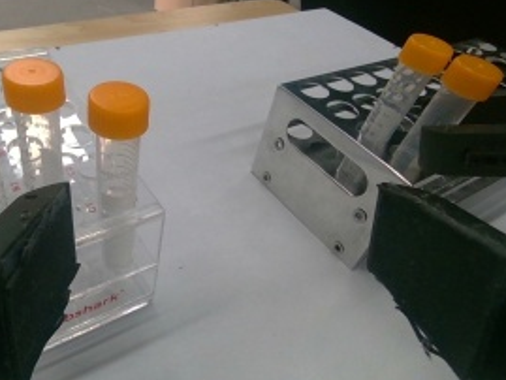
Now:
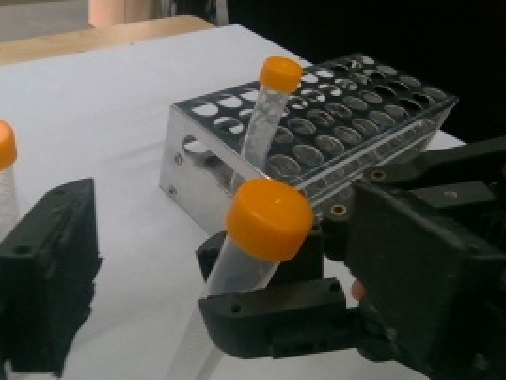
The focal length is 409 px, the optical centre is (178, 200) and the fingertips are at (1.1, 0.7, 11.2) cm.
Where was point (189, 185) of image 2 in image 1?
[288, 172]
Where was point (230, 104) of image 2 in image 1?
[341, 87]
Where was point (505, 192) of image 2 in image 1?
out of view
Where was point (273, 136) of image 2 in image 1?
[399, 123]
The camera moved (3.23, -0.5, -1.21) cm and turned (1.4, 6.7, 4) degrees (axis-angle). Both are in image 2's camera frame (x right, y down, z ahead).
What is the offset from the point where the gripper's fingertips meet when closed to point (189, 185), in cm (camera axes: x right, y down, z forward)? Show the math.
Match in image 1: (288, 172)
Lens distortion: small
With the camera's turn undone = (288, 172) rotated by (-1.4, -6.7, -4) degrees = (236, 177)
Shift in x = 236 − 189 = 47 px
Pixels from centre = 236 − 178 = 58 px
Depth = (focal length × move right − pixels from centre × move ahead) ÷ shift = (409 × 3.23 − 58 × (-1.21)) ÷ 47 = (1321.07 − (-70.18)) ÷ 47 = 1391.25 ÷ 47 = 29.6 cm
Right of the camera = (x − centre x) × depth ÷ focal length = (189 − 178) × 29.6 ÷ 409 = 0.8 cm
Down from the camera = (y − centre y) × depth ÷ focal length = (185 − 200) × 29.6 ÷ 409 = -1.1 cm
Offset = (right, down, depth) − fingertips = (0.8, -1.1, 29.6) − (1.1, 0.7, 11.2) = (-0.3, -1.8, 18.4) cm
Between the fingers? no
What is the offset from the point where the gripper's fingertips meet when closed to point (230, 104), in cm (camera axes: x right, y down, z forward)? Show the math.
Match in image 1: (341, 87)
Lens distortion: small
With the camera's turn undone = (341, 87) rotated by (-1.4, -6.7, -4) degrees = (280, 93)
Shift in x = 280 − 230 = 50 px
Pixels from centre = 280 − 178 = 102 px
Depth = (focal length × move right − pixels from centre × move ahead) ÷ shift = (409 × 3.23 − 102 × (-1.21)) ÷ 50 = (1321.07 − (-123.42)) ÷ 50 = 1444.49 ÷ 50 = 28.9 cm
Right of the camera = (x − centre x) × depth ÷ focal length = (230 − 178) × 28.9 ÷ 409 = 3.7 cm
Down from the camera = (y − centre y) × depth ÷ focal length = (104 − 200) × 28.9 ÷ 409 = -6.8 cm
Offset = (right, down, depth) − fingertips = (3.7, -6.8, 28.9) − (1.1, 0.7, 11.2) = (2.6, -7.5, 17.7) cm
Between the fingers? no
